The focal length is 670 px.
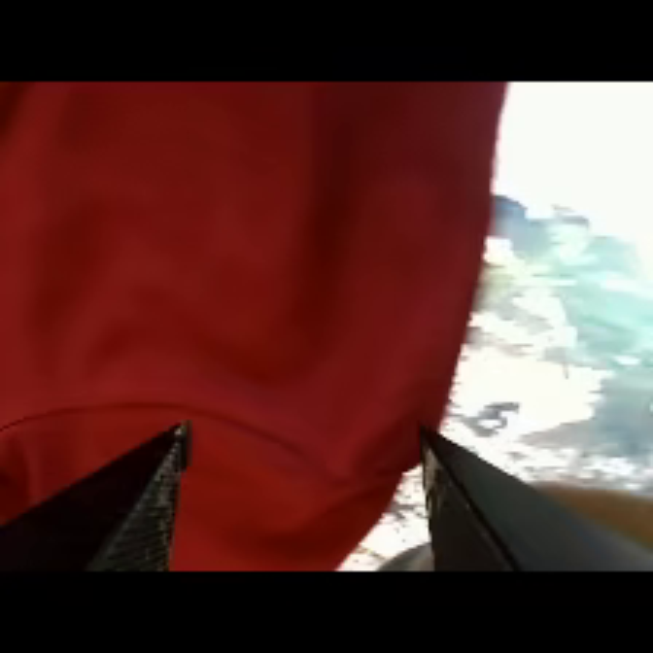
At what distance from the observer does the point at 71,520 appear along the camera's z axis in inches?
4.44

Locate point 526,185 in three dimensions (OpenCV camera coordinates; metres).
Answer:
(0.070, -0.051, 0.192)

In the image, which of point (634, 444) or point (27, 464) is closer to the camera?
point (634, 444)

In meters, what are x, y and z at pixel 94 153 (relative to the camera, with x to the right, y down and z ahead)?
(-0.066, -0.074, 0.235)

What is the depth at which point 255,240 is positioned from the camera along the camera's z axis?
0.710 feet

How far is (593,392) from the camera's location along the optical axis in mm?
204

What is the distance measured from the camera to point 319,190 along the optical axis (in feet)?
0.670

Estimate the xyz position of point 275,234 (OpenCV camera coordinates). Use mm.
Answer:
(-3, -41, 213)

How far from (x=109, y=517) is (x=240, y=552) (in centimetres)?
16.7

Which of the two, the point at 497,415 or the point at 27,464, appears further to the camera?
the point at 27,464

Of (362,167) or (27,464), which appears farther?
(27,464)

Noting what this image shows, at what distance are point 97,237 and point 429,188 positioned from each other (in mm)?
123

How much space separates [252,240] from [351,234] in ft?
0.109

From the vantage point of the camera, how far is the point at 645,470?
0.206 meters

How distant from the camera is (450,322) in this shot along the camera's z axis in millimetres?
208

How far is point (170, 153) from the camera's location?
0.221m

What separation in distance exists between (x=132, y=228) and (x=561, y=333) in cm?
14.8

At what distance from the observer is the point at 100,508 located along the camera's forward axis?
117 mm

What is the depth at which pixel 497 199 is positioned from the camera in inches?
7.67

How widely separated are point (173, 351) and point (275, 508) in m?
0.072

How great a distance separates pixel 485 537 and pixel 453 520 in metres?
0.017
